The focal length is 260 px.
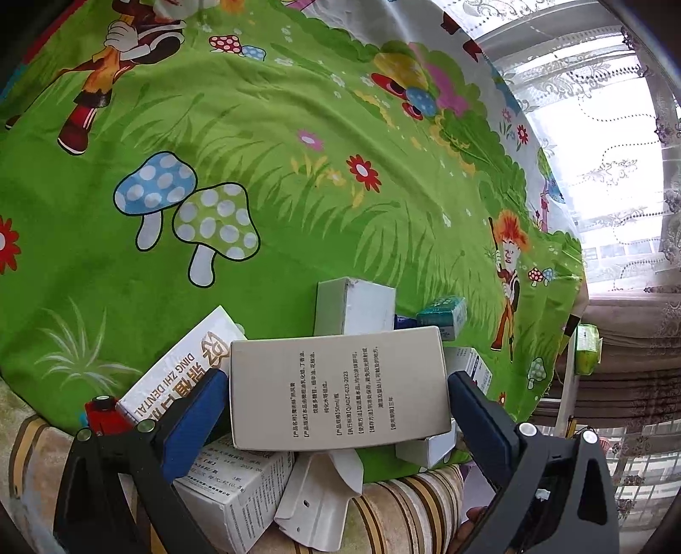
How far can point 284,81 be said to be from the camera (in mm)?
181

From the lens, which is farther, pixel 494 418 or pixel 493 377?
pixel 493 377

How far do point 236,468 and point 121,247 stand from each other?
13.0cm

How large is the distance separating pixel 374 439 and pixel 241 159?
182 mm

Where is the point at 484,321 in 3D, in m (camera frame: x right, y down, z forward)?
(0.206, 0.037, 0.321)

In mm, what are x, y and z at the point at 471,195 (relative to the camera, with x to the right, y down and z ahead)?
(204, -149, 338)

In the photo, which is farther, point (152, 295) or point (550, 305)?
point (550, 305)

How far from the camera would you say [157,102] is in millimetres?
116

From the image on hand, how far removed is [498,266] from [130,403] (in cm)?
46.3

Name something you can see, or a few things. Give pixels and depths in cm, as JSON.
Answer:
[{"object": "white dental box", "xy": [179, 375], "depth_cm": 9.6}, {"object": "grey-beige box", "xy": [339, 388], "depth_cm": 9.9}, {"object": "green cartoon sheet", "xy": [298, 192], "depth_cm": 18.1}]

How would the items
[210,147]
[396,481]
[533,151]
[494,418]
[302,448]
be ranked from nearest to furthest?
[494,418] < [302,448] < [210,147] < [396,481] < [533,151]

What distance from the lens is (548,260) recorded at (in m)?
0.396

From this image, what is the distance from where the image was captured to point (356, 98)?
0.758 ft

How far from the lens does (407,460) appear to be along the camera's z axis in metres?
0.198

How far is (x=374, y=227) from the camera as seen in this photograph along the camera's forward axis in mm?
219

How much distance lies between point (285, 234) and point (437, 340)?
0.119 m

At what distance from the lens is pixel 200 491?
0.072 metres

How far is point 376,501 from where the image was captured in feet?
0.559
